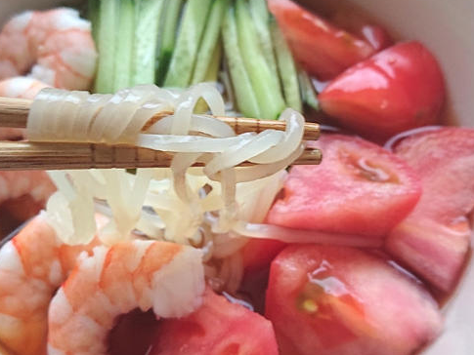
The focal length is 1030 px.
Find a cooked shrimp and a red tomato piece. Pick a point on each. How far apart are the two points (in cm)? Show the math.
Cooked shrimp: pixel (105, 304), depth: about 26.8 cm
Red tomato piece: pixel (345, 317), depth: about 27.3 cm
Difference across the image: about 6.3 cm
Depth difference = 27.3 - 26.8 = 0.5 cm
Straight-line distance = sqrt(difference across the image^2 + depth difference^2) = sqrt(6.3^2 + 0.5^2) = 6.3 cm
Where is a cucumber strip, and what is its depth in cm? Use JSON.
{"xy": [193, 20], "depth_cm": 33.2}
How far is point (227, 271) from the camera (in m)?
0.293
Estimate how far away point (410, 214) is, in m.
0.293
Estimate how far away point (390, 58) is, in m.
0.318
